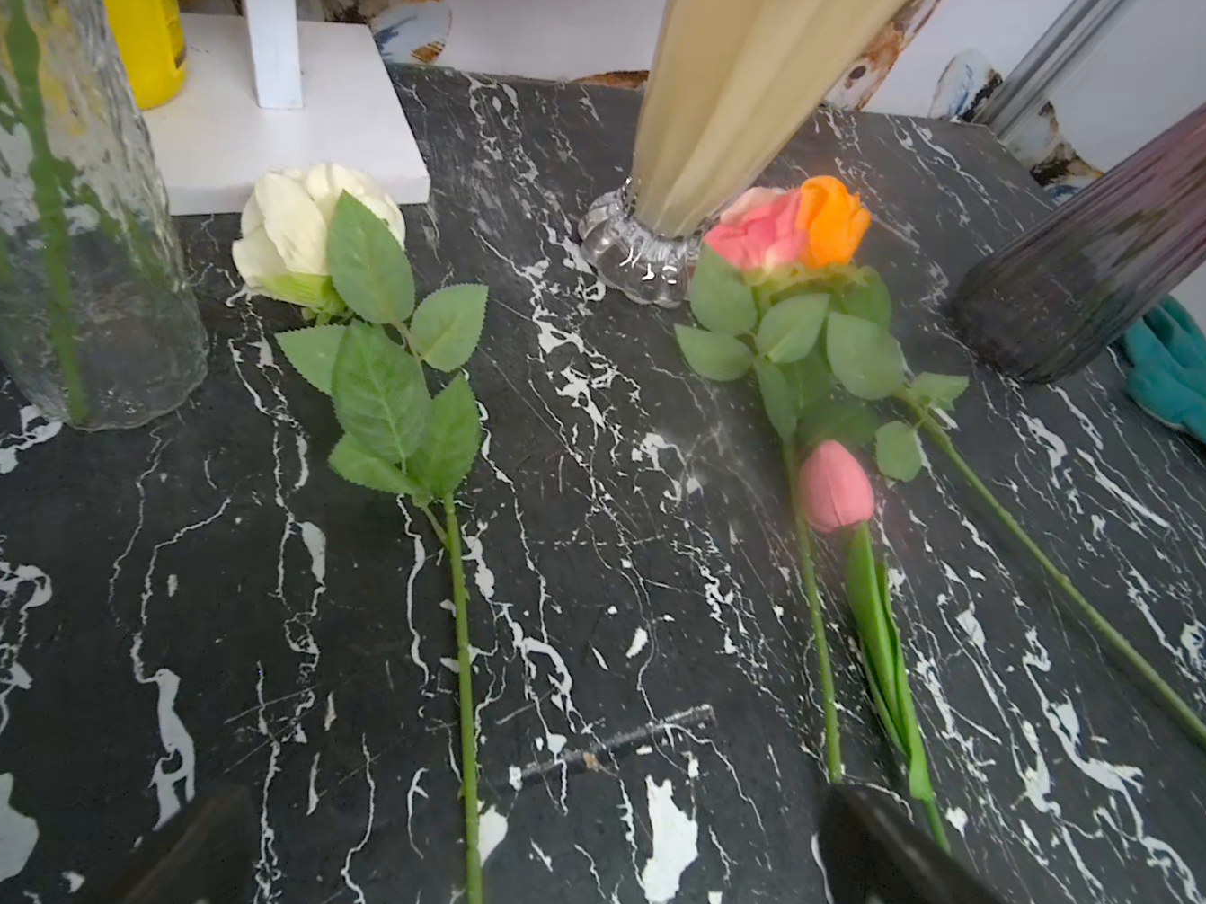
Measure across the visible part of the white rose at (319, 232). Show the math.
Real span ≈ 7.0 cm
Endpoints: (290, 302), (347, 168)
Span in the image = √((347 − 290)² + (302 − 168)²) = 146 px
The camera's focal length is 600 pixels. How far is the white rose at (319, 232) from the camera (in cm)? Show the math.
Distance from the camera = focal length × real span ÷ span in the image = 600 × 7.0 ÷ 146 = 28.8 cm
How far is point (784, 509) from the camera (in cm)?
34.0
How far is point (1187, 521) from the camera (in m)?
0.429
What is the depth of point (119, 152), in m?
0.188
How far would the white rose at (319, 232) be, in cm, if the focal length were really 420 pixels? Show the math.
Distance from the camera = focal length × real span ÷ span in the image = 420 × 7.0 ÷ 146 = 20.1 cm
